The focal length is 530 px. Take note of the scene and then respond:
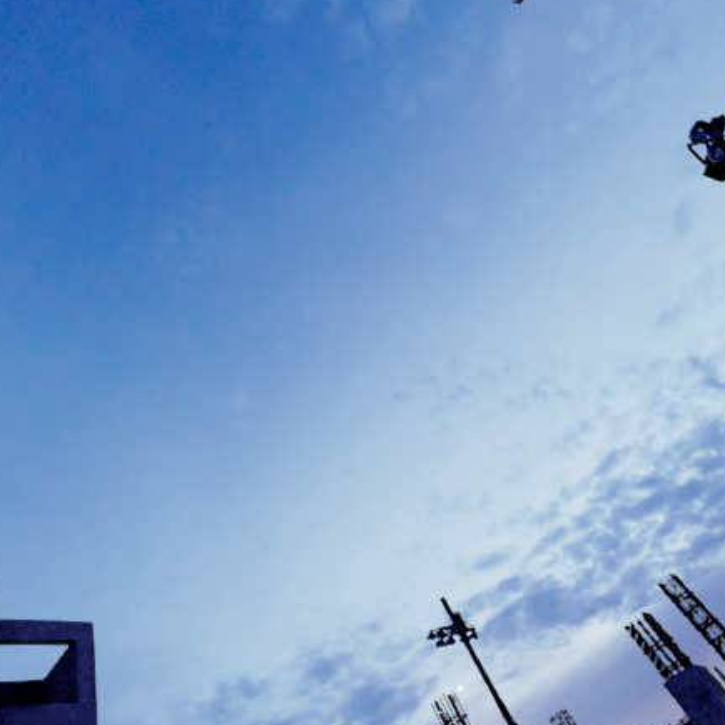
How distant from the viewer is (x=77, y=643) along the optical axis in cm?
1855

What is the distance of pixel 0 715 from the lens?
607 inches

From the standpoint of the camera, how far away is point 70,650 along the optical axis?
19589 mm

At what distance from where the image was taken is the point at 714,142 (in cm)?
1583

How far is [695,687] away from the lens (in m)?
9.28

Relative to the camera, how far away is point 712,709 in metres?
9.02

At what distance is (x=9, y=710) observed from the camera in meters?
15.6
